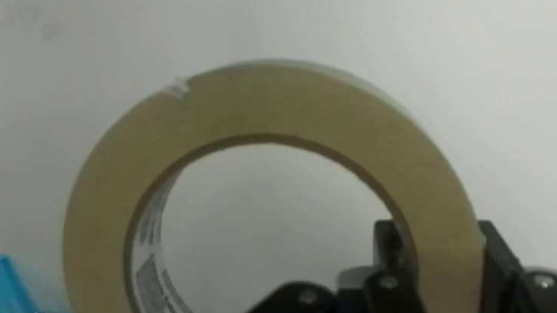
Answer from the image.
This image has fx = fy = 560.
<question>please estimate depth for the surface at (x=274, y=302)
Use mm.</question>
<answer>Approximately 117 mm.</answer>
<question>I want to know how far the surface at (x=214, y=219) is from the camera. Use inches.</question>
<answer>The camera is 12.5 in from the surface at (x=214, y=219).</answer>
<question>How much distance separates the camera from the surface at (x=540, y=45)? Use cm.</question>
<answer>It's about 26.1 cm away.</answer>
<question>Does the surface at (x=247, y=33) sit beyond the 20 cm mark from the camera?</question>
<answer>yes</answer>
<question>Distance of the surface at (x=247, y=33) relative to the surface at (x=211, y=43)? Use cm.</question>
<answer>Close to 2.0 cm.</answer>
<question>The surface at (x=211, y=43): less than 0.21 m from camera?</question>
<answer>no</answer>
